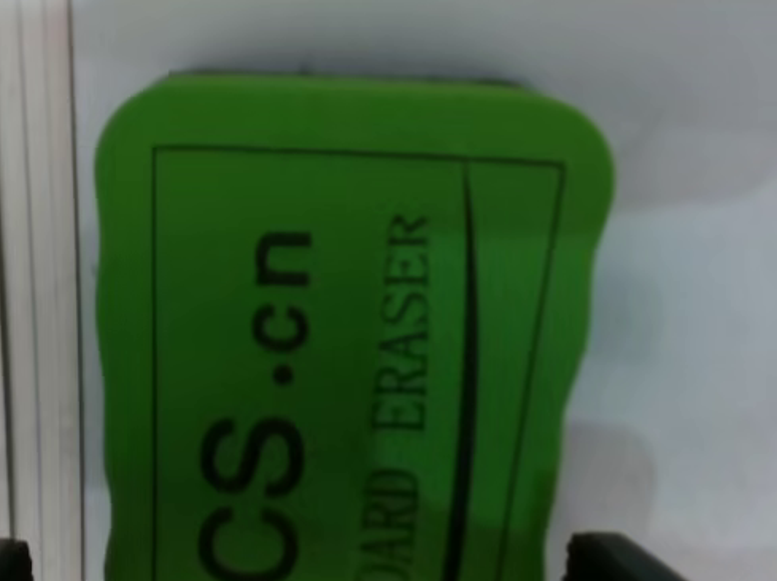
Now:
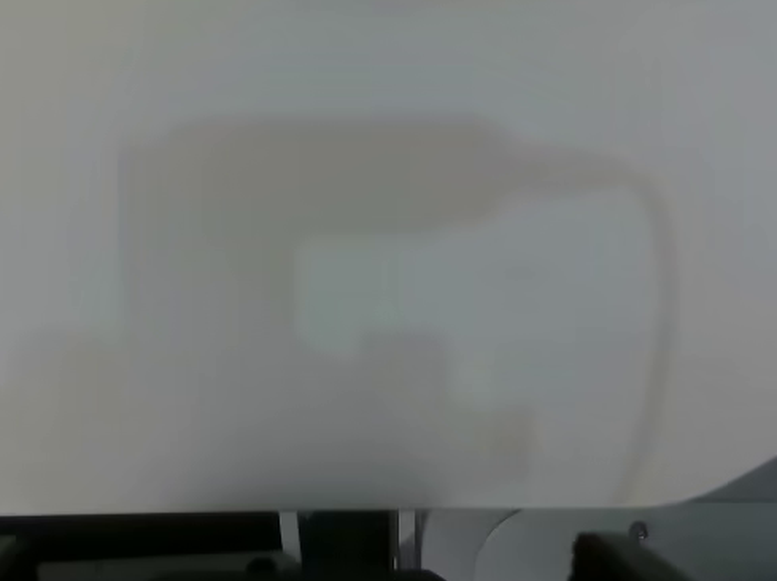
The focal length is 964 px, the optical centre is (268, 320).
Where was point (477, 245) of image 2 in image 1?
out of view
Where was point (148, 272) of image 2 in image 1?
out of view
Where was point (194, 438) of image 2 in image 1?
out of view
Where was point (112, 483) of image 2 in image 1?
out of view
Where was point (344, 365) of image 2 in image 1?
out of view
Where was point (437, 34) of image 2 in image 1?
out of view
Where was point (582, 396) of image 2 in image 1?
out of view
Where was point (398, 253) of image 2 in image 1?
out of view
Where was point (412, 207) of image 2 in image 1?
out of view
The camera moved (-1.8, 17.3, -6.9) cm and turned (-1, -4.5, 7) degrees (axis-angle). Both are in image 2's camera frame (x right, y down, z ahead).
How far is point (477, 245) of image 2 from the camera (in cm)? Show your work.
Same point in image 1: out of view, so can't triangulate
Depth ≈ 27.7 cm
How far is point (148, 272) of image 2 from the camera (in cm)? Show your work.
Same point in image 1: out of view, so can't triangulate
Depth ≈ 28.7 cm
